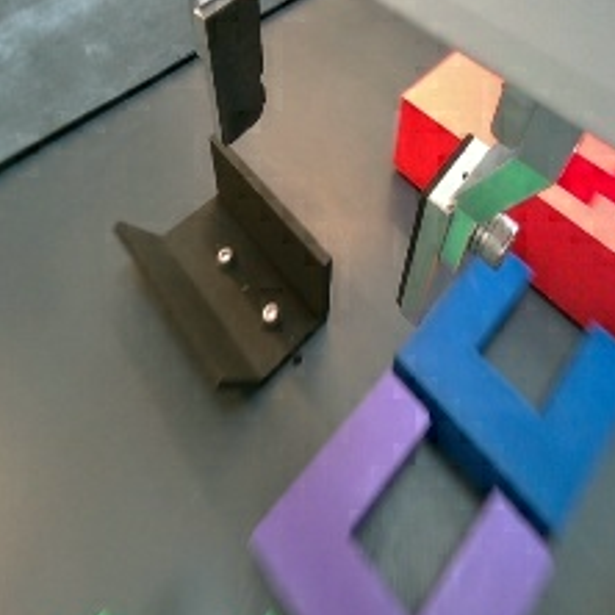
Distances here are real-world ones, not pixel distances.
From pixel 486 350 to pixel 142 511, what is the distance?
22.1 centimetres

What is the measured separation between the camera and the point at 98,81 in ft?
1.263

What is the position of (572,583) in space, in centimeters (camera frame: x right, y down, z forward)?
(13.4, 10.5, 22.5)

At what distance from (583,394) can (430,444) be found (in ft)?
0.273

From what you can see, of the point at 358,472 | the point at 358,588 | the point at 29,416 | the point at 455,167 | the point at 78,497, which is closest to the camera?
the point at 455,167

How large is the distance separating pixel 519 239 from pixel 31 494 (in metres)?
0.326

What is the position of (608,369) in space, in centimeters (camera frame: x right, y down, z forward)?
(16.8, 2.6, 24.5)

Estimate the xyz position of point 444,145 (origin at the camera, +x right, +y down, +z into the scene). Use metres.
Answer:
(0.098, -0.087, 0.308)

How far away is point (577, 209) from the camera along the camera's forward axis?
26.5cm

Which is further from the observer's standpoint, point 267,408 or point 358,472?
point 267,408

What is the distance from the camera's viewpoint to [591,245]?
25.9 cm

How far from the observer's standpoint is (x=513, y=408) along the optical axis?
23.3 centimetres

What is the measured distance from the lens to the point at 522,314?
29.6 cm

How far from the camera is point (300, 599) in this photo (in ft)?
0.632

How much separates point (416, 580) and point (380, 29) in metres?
0.406

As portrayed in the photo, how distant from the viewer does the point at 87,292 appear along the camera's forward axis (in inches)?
11.95

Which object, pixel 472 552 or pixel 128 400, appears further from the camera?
pixel 128 400

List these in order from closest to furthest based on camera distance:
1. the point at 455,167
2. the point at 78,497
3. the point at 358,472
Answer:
the point at 455,167
the point at 358,472
the point at 78,497

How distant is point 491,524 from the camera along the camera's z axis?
20.8 cm

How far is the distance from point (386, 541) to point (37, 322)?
250 millimetres

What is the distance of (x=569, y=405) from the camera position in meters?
0.235

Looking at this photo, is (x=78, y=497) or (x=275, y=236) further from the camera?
(x=275, y=236)

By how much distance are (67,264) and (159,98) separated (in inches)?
6.27
